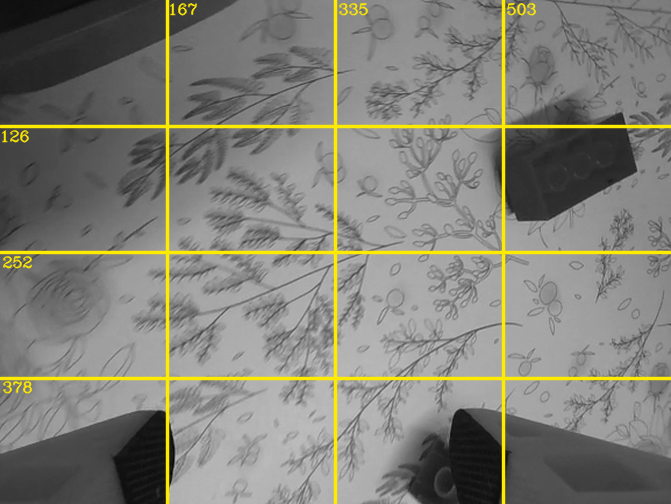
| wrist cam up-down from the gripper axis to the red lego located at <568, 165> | up 0.020 m |
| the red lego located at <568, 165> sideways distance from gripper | right 0.125 m |
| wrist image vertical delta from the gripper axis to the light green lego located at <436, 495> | down 0.118 m |
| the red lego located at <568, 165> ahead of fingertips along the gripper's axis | 0.146 m |
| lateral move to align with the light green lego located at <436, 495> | right 0.061 m |
